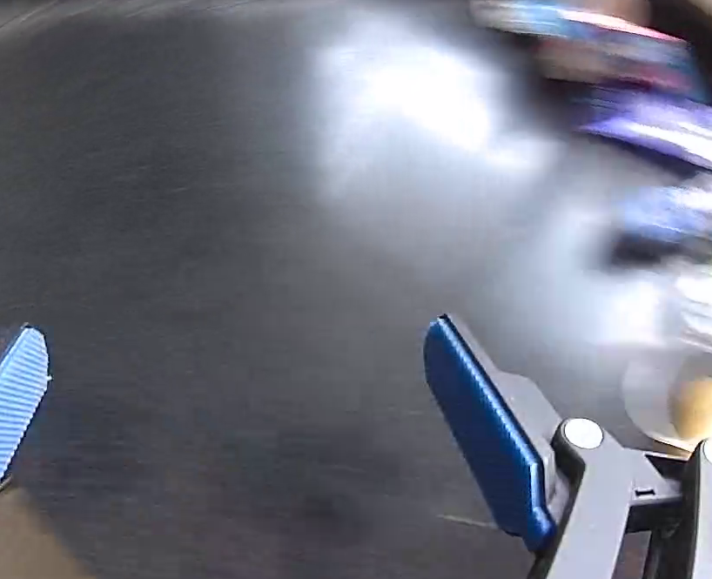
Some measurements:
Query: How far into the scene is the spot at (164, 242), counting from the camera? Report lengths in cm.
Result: ~27.7 centimetres.
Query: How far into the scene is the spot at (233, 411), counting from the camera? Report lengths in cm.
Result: ~25.4 centimetres.
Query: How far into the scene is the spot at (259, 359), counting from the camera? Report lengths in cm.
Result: ~26.3 centimetres.
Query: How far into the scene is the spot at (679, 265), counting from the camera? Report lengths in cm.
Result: ~29.1 centimetres.
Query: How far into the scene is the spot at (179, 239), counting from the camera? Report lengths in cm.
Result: ~27.8 centimetres.
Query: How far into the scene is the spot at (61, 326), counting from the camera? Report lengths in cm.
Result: ~25.9 centimetres.
